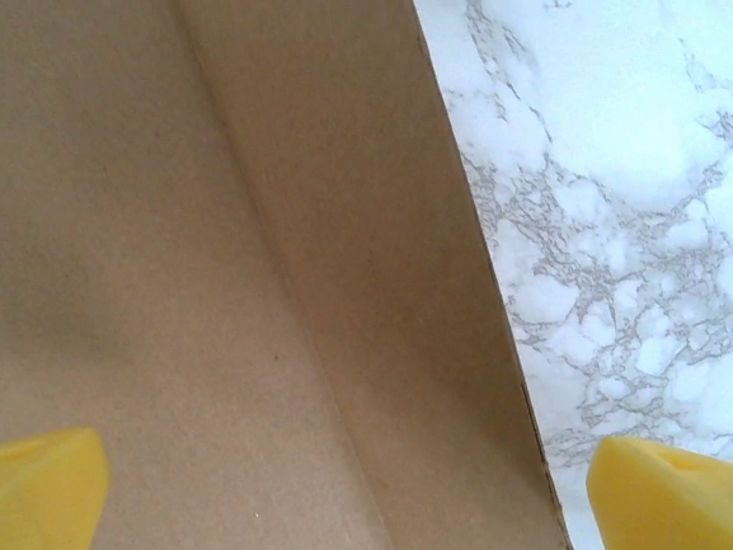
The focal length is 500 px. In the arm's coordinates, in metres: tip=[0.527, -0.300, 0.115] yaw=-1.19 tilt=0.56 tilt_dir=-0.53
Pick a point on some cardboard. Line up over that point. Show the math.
Cardboard: at (216, 259)
Where the gripper would land: (237, 343)
Gap right in the picture ≈ -0.006 m
Gap up in the picture ≈ 0.029 m
Picture right, in the arm's axes = (cos(yaw), sin(yaw)) = (cos(-1.19), sin(-1.19)) = (0.372, -0.928)
Picture up, in the arm's axes = (-sin(yaw), cos(yaw)) = (0.928, 0.372)
Move = gap right × picture right + gap up × picture up = -0.006 × (0.372, -0.928) + 0.029 × (0.928, 0.372) = (0.025, 0.016) m
New position = tip + move = (0.527, -0.300) + (0.025, 0.016) = (0.552, -0.284) m
Distance to move = √(0.025² + 0.016²) = 0.030 m
Lined up before moving (within 0.02 m)? 0.030 ≥ 0.02, so no
